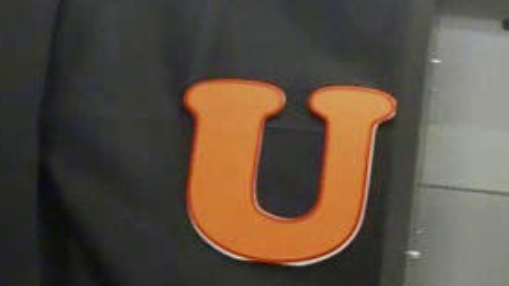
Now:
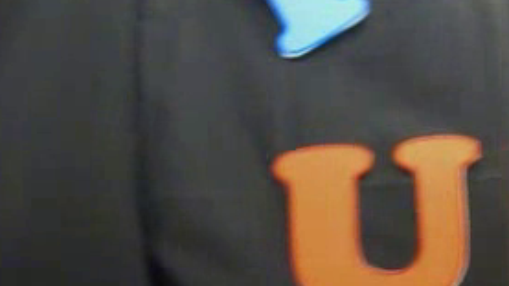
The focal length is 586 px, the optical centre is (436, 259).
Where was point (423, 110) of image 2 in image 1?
[346, 60]
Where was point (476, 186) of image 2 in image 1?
[383, 144]
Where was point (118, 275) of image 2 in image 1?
[10, 192]
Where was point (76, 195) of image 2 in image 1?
out of view
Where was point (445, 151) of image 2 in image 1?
[362, 104]
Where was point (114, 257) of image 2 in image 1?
[9, 173]
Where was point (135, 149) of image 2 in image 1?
[50, 63]
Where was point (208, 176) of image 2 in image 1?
[117, 100]
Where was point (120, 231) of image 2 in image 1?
[19, 147]
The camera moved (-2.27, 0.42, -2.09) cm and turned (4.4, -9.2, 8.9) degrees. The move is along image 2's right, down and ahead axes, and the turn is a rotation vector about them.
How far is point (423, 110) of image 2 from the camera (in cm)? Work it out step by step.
Same point in image 1: (346, 60)
Lens distortion: too large to triangulate
Depth: about 84.2 cm
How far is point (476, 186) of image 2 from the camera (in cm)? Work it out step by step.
Same point in image 1: (383, 144)
Lens distortion: too large to triangulate
Depth: about 82.6 cm
